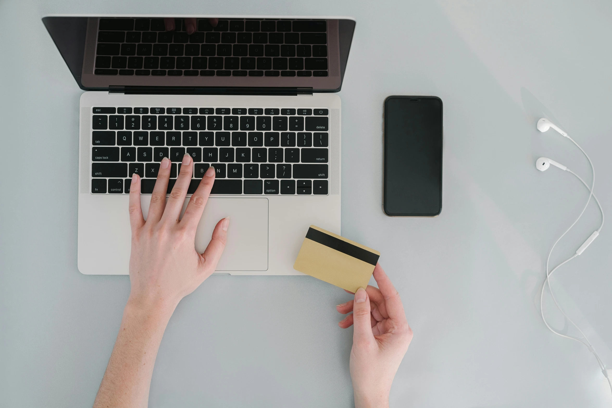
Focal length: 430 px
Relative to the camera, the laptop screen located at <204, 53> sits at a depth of 0.477 metres.
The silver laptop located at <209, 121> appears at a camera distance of 0.499 metres.
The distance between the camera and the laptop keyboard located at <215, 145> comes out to 0.498 metres.
